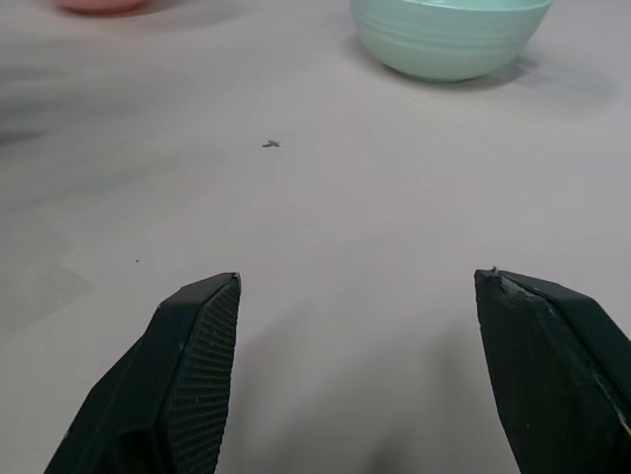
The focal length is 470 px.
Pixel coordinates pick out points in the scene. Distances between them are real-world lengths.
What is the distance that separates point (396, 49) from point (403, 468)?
0.776 ft

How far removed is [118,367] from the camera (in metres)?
0.067

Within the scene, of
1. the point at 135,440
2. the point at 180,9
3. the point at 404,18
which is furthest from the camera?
the point at 180,9

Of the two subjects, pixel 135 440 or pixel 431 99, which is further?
pixel 431 99

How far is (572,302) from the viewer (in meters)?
0.074

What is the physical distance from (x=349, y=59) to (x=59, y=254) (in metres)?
0.239

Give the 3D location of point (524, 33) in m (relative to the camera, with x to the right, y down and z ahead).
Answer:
(0.121, -0.118, 0.265)

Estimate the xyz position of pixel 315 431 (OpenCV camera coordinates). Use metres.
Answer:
(0.000, 0.051, 0.122)

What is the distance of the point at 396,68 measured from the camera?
0.298 meters

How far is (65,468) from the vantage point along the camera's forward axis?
0.184 feet

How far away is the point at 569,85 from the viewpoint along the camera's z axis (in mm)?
318

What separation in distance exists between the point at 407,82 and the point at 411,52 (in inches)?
1.17

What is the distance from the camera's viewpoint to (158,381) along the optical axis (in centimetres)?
6.3

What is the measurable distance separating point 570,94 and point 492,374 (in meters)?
0.282

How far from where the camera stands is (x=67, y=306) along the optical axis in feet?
0.497

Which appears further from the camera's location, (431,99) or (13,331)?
(431,99)

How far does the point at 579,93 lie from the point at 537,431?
30.5 cm

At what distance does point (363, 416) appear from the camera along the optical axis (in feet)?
0.410

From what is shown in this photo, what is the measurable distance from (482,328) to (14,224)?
0.175 m

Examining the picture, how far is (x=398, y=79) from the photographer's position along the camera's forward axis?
0.306m

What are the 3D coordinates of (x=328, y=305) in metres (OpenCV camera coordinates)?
(0.004, 0.022, 0.153)

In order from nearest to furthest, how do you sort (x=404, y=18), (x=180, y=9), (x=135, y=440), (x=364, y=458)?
(x=135, y=440) → (x=364, y=458) → (x=404, y=18) → (x=180, y=9)

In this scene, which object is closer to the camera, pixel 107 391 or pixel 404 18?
pixel 107 391
